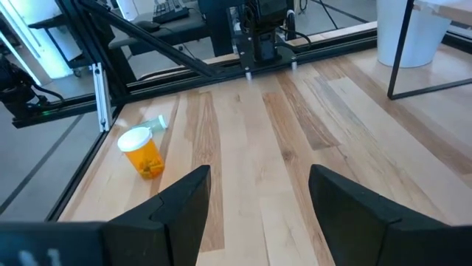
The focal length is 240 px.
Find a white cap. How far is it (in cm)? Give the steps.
Pixel: (133, 140)
Endpoints: (119, 146), (150, 131)
Size in pixels = sqrt((150 - 119)^2 + (146 - 131)^2) = 34 px
Actual size: about 4.6 cm
Depth = focal length * actual size / size in pixels = 240 * 4.6 / 34 = 32.5 cm
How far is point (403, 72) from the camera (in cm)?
44.8
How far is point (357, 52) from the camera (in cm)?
55.1
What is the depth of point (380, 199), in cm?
7.1
